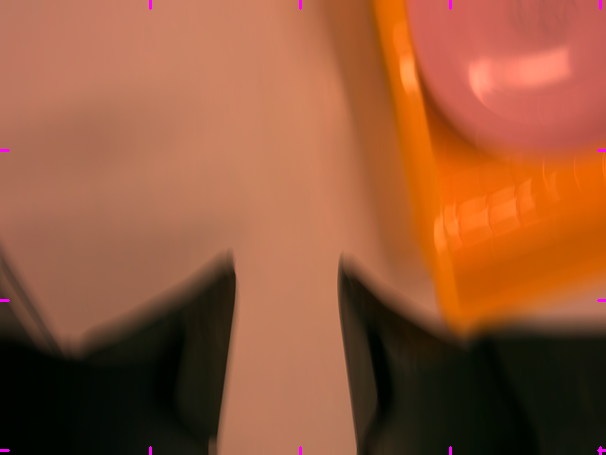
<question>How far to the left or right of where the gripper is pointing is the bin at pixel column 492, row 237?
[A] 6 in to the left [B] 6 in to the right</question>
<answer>B</answer>
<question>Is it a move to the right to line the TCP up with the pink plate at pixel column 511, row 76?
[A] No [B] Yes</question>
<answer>B</answer>
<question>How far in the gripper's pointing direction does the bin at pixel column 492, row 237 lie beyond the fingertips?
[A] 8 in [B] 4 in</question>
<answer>B</answer>
